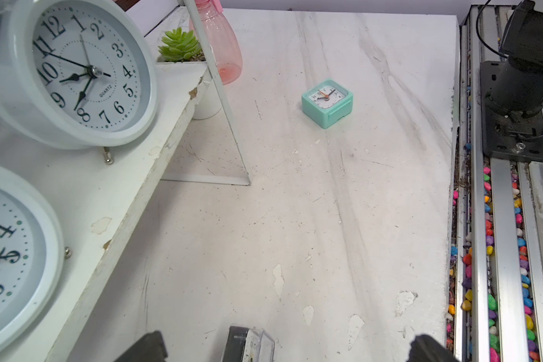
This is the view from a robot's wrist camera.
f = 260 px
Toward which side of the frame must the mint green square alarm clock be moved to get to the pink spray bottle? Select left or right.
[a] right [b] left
[b] left
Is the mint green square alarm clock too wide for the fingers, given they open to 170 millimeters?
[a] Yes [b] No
[b] No
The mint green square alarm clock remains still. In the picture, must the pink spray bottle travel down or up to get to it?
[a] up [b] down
[b] down
